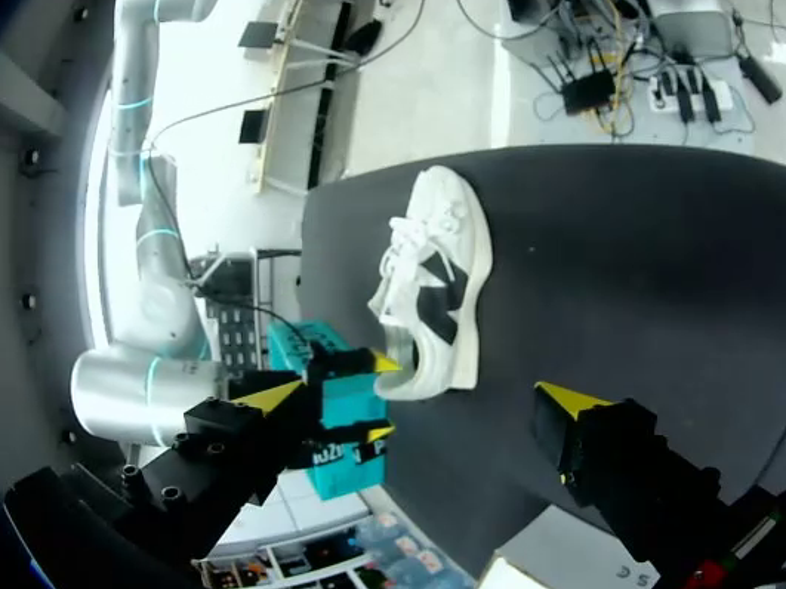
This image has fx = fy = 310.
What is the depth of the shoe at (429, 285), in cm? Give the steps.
Real size ≈ 27.7 cm
Edge pixels: (415, 398), (445, 168)
Size in pixels = √((445 − 415)² + (398 − 168)²) = 232 px
Distance = focal length × real size / size in pixels = 310 × 27.7 / 232 = 37.0 cm
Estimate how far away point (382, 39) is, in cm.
216.8
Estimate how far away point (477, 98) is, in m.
1.36
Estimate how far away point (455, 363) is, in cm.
35.8
